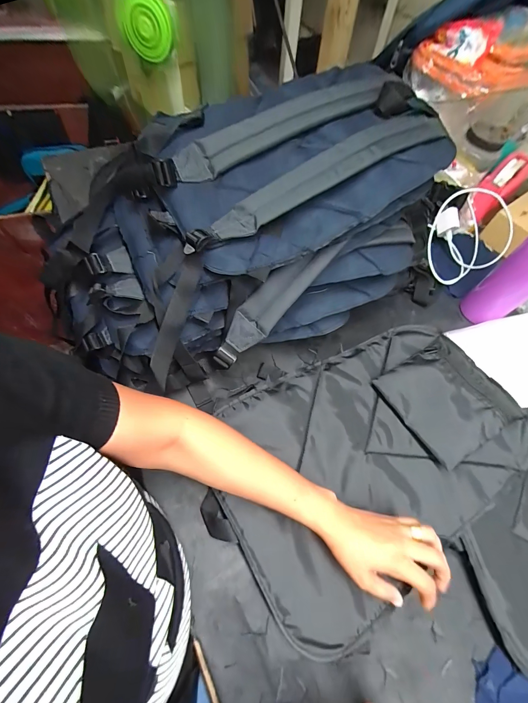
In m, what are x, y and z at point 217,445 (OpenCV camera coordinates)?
(-0.049, 0.102, 0.301)

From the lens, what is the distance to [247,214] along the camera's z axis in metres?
0.386

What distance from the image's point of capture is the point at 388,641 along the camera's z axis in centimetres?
30.9

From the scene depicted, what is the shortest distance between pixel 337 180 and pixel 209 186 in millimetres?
178

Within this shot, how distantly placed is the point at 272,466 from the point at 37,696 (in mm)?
221

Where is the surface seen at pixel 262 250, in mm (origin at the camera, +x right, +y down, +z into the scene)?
(-1, -127, 375)

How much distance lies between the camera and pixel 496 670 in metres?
0.297

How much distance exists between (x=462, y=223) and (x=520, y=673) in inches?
31.57

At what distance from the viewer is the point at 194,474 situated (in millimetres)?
305

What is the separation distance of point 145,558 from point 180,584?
0.114 m

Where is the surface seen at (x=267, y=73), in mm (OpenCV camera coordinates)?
(24, -1353, 1495)

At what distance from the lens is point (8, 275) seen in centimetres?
88.3

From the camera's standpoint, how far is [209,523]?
347 mm

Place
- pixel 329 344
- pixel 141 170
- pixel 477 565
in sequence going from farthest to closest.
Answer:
pixel 329 344, pixel 141 170, pixel 477 565

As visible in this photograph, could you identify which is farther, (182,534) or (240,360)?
(240,360)

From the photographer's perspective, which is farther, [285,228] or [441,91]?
[441,91]

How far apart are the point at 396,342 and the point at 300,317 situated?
0.175m

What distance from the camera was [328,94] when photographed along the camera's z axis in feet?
1.470

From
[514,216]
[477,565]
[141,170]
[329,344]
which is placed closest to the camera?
[477,565]

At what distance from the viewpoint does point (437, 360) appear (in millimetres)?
434

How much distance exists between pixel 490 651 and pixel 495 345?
0.458m

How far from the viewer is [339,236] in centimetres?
39.6

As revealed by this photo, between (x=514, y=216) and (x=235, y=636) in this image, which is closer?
(x=235, y=636)
